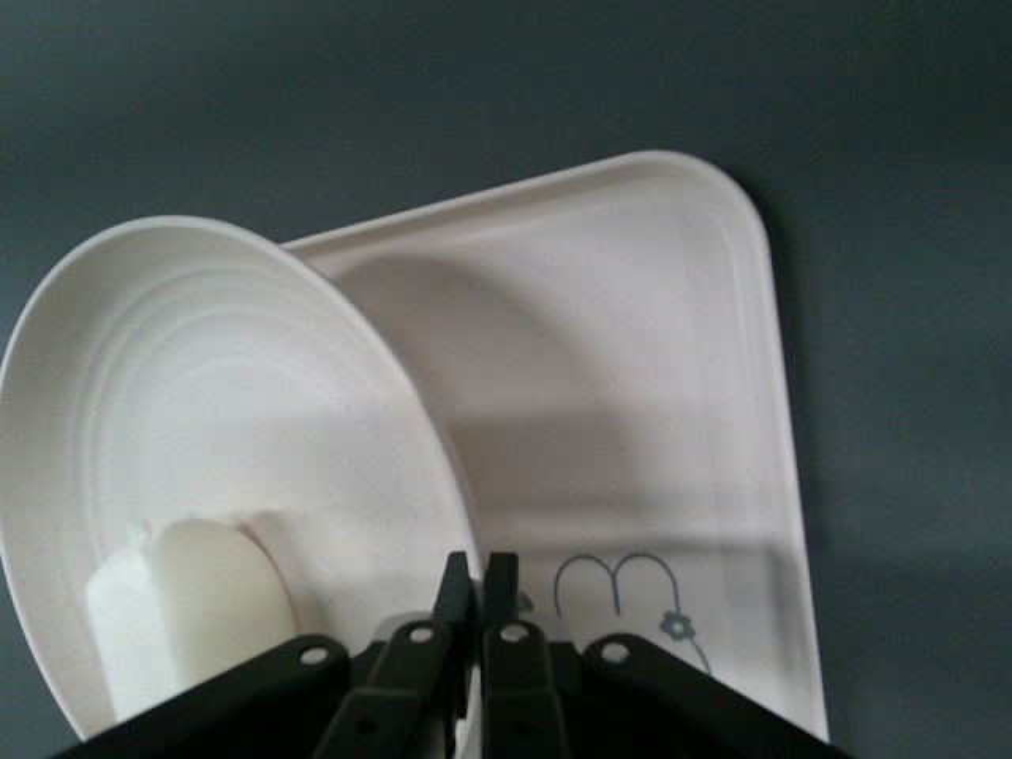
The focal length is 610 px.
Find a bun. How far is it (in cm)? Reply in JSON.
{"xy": [182, 607], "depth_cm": 17.5}
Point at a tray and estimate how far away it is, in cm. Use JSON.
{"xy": [633, 397], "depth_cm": 19.6}
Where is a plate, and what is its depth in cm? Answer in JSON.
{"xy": [207, 397], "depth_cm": 18.6}
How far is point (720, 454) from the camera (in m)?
0.187
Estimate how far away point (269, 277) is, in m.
0.167
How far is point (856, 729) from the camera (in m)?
0.182
